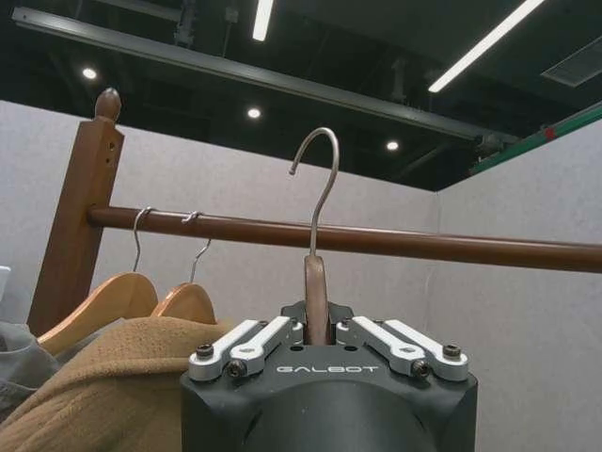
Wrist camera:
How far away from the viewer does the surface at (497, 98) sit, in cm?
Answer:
434.4 cm
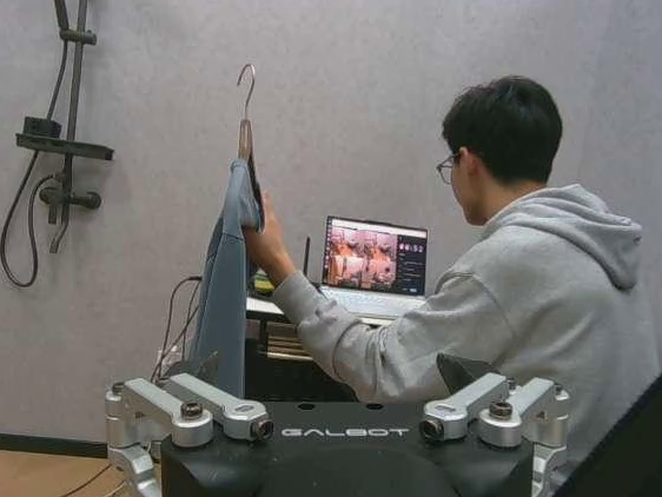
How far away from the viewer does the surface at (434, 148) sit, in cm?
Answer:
172.8 cm
